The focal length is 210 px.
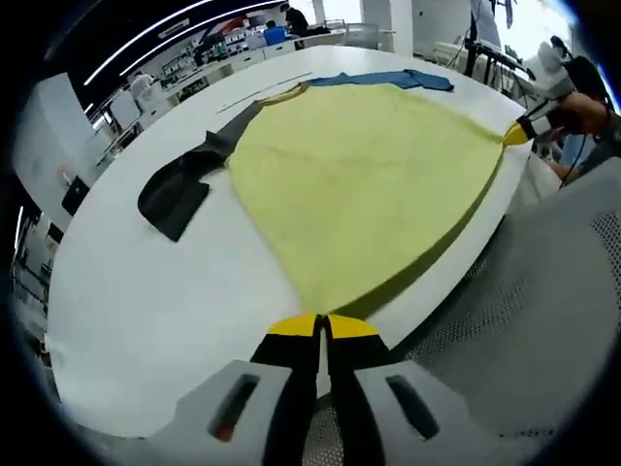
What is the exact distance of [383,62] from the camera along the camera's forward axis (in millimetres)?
477

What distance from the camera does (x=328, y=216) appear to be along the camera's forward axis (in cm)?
18.2

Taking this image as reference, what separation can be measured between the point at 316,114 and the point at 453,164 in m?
0.216

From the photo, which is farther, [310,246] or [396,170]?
[396,170]

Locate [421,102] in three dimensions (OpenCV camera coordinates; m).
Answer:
(0.181, -0.225, 0.281)

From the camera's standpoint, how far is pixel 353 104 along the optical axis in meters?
0.294

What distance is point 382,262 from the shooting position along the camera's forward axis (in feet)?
0.494

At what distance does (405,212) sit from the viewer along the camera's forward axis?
0.171 m

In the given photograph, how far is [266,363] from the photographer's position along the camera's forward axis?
0.213 ft

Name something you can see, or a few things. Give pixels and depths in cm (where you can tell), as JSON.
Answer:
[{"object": "table", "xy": [146, 320]}, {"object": "yellow T-shirt", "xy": [358, 184], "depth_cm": 19.6}]

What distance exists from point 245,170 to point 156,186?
15.7cm

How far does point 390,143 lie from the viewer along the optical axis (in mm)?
225

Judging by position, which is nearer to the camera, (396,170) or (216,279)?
(216,279)

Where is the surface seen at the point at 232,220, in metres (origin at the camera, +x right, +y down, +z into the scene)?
(-0.093, -0.008, 0.203)

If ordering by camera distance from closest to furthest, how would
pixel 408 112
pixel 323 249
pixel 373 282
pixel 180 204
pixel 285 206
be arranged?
pixel 373 282, pixel 323 249, pixel 285 206, pixel 180 204, pixel 408 112

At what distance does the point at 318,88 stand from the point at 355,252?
1.215 feet

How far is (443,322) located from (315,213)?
5.66 inches

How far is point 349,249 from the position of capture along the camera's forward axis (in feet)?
0.529
